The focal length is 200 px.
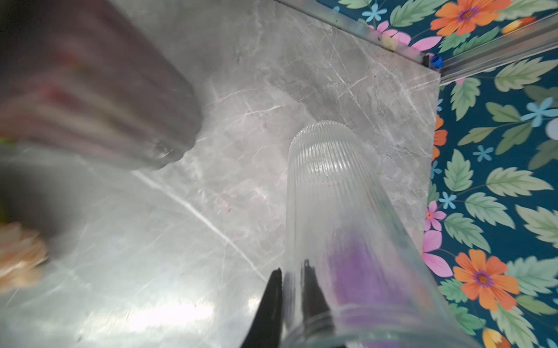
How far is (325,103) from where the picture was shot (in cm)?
28.8

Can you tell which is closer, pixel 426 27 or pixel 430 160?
pixel 426 27

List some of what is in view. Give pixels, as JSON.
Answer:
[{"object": "clear vase", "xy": [326, 168]}]

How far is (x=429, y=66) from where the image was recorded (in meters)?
0.386

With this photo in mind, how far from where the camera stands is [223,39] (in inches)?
9.16

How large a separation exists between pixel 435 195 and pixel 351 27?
1.189ft

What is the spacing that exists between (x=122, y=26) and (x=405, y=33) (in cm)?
40.2

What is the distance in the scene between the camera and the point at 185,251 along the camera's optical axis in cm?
22.6

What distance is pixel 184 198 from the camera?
0.732ft

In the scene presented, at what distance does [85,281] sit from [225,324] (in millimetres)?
154

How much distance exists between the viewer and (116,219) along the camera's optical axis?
201 millimetres

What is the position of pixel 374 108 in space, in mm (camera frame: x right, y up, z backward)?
(136, 93, -322)

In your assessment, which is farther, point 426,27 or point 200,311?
point 426,27

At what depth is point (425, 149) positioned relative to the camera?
1.215 feet

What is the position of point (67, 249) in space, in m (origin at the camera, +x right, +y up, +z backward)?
(-0.215, -0.073, -0.188)

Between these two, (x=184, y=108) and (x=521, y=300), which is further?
(x=521, y=300)

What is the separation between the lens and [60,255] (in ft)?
0.610

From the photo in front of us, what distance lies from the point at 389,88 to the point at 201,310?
0.409 meters
